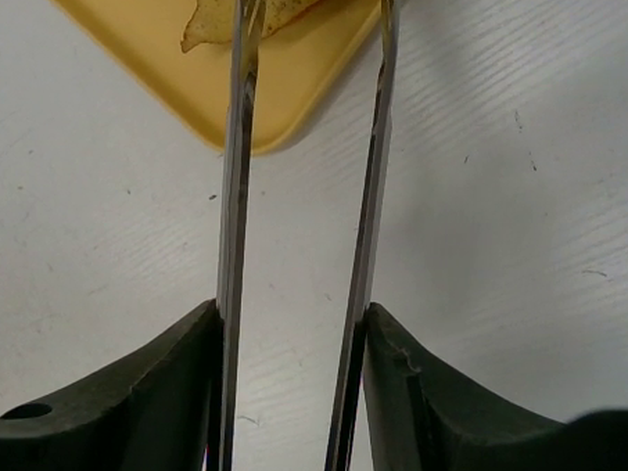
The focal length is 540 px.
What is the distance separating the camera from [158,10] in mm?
249

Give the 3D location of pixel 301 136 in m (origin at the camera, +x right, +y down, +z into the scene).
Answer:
(-0.005, -0.043, 0.239)

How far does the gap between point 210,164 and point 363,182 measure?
0.077m

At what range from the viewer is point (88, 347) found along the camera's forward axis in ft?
1.073

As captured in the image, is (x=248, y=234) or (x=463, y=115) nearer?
(x=463, y=115)

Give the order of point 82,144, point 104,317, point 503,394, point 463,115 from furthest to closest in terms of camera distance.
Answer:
point 104,317 > point 82,144 > point 503,394 > point 463,115

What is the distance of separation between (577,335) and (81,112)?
0.259 meters

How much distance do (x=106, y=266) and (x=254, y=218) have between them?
103 millimetres

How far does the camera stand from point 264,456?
0.295 metres

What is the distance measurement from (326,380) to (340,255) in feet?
0.216

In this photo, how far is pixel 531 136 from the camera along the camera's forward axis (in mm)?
203

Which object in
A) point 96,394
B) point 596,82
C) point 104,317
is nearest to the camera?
point 96,394

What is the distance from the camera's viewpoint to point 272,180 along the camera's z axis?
0.250 metres

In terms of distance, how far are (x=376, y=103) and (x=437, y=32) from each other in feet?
0.113

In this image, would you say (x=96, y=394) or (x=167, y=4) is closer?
(x=96, y=394)

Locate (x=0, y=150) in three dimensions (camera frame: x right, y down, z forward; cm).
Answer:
(-18.1, -4.9, 31.3)

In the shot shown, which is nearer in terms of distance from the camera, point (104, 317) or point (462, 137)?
point (462, 137)

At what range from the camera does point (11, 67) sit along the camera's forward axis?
11.59 inches

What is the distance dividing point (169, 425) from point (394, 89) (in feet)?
0.541

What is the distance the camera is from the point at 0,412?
1.246ft

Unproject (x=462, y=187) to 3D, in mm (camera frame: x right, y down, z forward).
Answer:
(59, -19, 218)

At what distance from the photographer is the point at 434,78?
21.2cm

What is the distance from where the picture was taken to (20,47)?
0.947 ft
